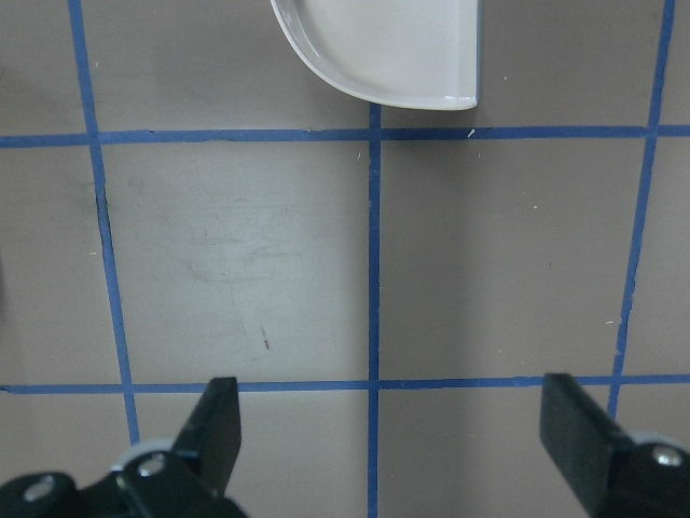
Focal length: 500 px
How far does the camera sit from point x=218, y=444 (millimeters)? 121 mm.
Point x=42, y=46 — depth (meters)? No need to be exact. 0.41 m.
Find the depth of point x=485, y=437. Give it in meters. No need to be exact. 0.51 m.
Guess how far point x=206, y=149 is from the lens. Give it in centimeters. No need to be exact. 43 cm.
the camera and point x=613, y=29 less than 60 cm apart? Yep.
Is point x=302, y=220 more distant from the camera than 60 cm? Nope.
